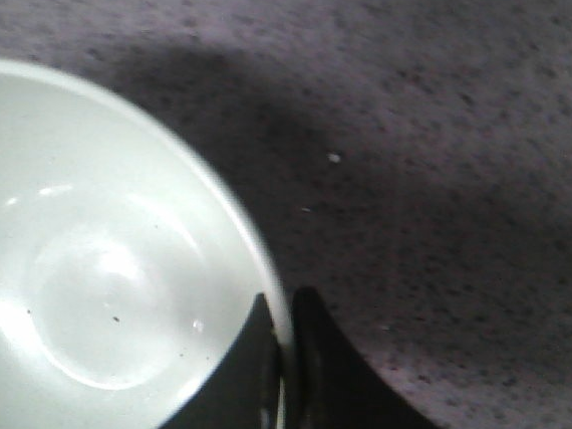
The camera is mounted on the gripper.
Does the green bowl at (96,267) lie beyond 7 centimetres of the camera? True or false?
True

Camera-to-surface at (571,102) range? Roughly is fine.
Around 16 centimetres

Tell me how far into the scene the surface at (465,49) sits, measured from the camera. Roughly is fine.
Around 16 centimetres

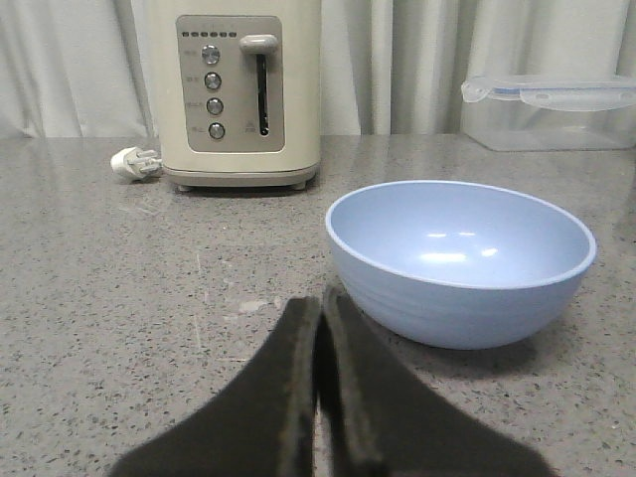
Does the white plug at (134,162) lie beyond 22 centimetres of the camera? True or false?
True

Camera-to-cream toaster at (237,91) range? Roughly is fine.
Around 40 centimetres

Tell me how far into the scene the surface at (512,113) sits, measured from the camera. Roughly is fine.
Around 58 centimetres

